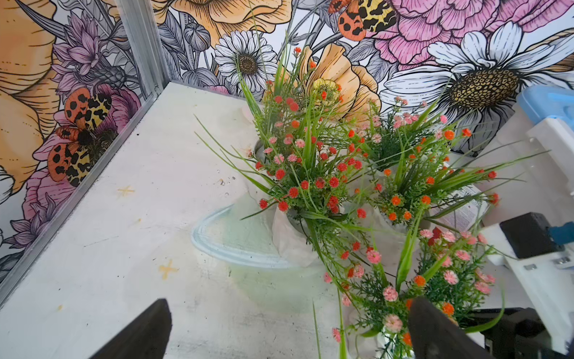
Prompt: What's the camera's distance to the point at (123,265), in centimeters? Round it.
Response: 31 cm

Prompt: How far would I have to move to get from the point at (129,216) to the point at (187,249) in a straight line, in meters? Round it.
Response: 0.10 m

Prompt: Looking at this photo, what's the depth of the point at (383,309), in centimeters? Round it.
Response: 20 cm

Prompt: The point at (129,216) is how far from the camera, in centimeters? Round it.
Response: 35 cm

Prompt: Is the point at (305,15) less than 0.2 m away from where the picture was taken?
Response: No

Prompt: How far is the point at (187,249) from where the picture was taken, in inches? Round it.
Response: 13 in

